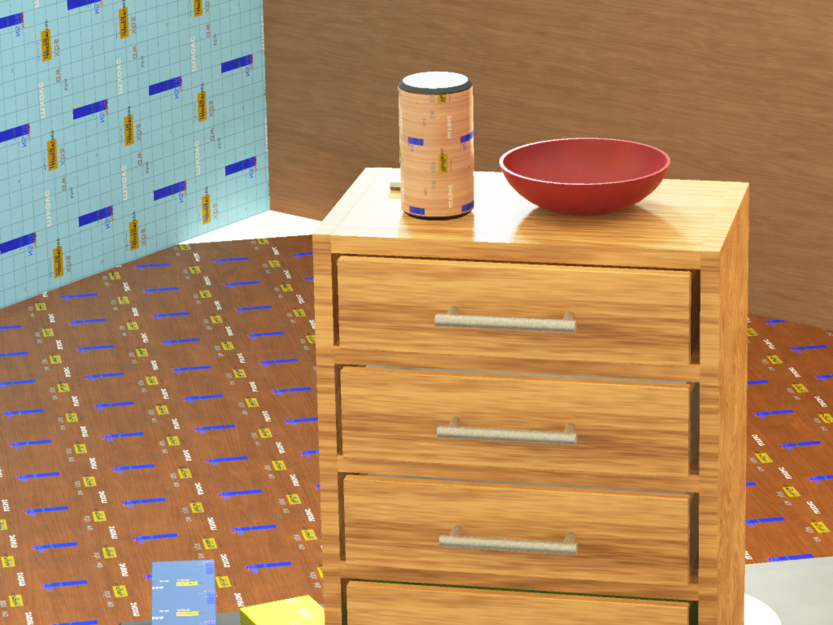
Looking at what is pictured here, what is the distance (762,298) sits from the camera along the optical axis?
742.2cm

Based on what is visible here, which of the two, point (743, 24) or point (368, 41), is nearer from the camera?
point (743, 24)

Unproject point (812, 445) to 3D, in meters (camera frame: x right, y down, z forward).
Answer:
(0.767, 0.258, 6.677)

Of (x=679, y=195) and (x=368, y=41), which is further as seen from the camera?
(x=368, y=41)

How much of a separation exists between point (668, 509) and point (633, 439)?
0.071 metres

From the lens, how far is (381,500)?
309.9 cm

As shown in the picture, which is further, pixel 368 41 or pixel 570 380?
pixel 368 41

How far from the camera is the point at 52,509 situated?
643.9cm

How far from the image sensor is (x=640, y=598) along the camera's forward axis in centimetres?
329.8

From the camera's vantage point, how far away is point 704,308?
2990 mm

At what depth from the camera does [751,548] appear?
6.189 meters

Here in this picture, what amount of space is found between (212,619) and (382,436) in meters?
0.420

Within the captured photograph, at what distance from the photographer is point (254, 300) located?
760.4cm

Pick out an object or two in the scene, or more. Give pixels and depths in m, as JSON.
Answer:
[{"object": "bowl", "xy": [585, 174], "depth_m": 3.161}]

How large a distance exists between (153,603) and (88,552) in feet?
9.189

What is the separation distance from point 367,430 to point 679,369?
288 mm

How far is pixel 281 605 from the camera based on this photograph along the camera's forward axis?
3534 mm

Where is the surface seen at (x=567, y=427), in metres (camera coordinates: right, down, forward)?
(0.132, 0.101, 3.025)
